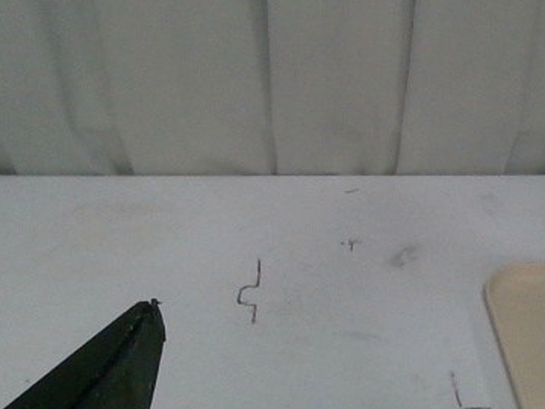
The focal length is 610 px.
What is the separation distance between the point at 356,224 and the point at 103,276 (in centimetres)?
21.5

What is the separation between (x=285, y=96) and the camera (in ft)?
1.762

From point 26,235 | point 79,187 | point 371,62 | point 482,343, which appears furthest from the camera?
point 79,187

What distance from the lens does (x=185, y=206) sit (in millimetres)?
575

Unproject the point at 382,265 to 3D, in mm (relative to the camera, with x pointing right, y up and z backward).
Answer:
(90, -50, -490)

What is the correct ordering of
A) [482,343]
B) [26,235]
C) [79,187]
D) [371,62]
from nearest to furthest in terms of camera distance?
1. [482,343]
2. [371,62]
3. [26,235]
4. [79,187]

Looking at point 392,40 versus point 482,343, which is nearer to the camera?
point 482,343

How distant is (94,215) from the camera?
0.573 metres

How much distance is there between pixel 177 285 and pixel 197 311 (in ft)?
0.115

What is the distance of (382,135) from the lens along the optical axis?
1.834 ft

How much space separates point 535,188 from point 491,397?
264 millimetres

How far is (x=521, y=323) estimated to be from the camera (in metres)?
0.428

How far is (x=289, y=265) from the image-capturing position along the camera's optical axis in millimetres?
498

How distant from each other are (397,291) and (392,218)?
9.2 centimetres

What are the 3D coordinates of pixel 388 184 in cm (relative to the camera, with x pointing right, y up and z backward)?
(11.4, 2.0, -58.6)

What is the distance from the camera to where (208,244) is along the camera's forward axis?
0.527 m

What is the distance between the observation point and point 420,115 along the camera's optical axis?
0.540m

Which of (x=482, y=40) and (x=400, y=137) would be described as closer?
(x=482, y=40)

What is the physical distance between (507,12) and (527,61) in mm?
51

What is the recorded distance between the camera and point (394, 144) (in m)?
0.566

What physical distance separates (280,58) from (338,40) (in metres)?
0.052

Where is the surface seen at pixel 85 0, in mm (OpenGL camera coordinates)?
(-153, 167, -505)

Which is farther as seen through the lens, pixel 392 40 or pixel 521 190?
pixel 521 190
